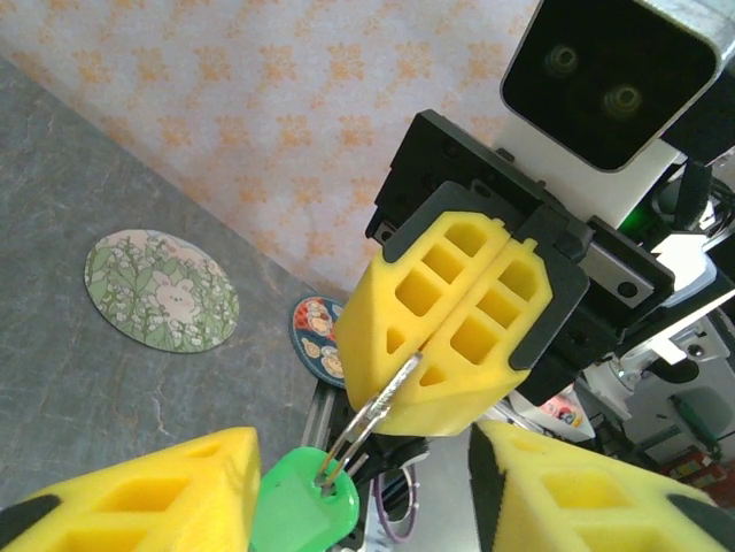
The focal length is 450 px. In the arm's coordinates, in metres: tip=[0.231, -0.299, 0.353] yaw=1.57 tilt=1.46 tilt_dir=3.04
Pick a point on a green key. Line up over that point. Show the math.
Green key: pixel (304, 508)
Going straight down, the gripper lands: below the image
Offset right in the image ≈ -0.007 m
Offset up in the image ≈ -0.012 m (measured parallel to the ground, though from here the point appears above the landing spot)
Image right, in the arm's axes = (cos(yaw), sin(yaw)) = (cos(1.57), sin(1.57)) = (0.001, 1.000)
Image up, in the arm's axes = (-sin(yaw), cos(yaw)) = (-1.000, 0.001)
Move = offset right × image right + offset up × image up = -0.007 × (0.001, 1.000) + (-0.012) × (-1.000, 0.001) = (0.012, -0.007) m
Target = tip + move = (0.231, -0.299) + (0.012, -0.007) = (0.243, -0.306) m
Distance to move = √(0.012² + (-0.007)²) = 0.014 m
Lined up to begin with (within 0.02 m)? 0.014 < 0.02, so yes
